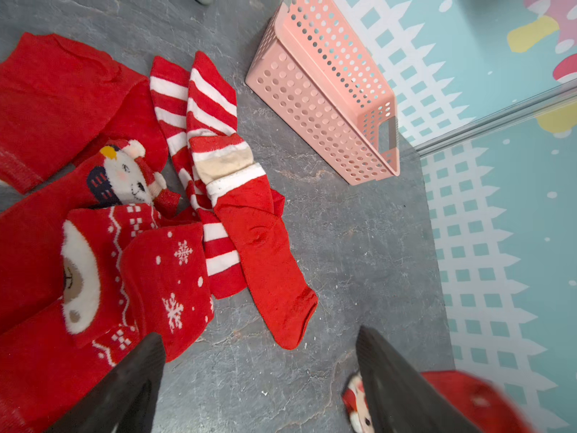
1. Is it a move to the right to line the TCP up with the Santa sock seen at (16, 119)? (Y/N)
N
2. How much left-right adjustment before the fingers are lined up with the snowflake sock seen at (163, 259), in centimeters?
6.7 cm to the left.
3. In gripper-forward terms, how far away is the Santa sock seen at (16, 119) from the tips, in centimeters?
About 11.0 cm along the axis.
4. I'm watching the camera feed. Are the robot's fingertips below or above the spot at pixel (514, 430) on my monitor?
The robot's fingertips appear above the spot at pixel (514, 430) in the picture.
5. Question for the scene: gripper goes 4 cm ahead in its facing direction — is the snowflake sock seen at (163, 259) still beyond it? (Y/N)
Y
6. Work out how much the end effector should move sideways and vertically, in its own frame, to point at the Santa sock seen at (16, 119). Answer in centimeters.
Move 16.4 cm to the left and 6.5 cm up.
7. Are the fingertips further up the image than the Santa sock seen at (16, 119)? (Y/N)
N.
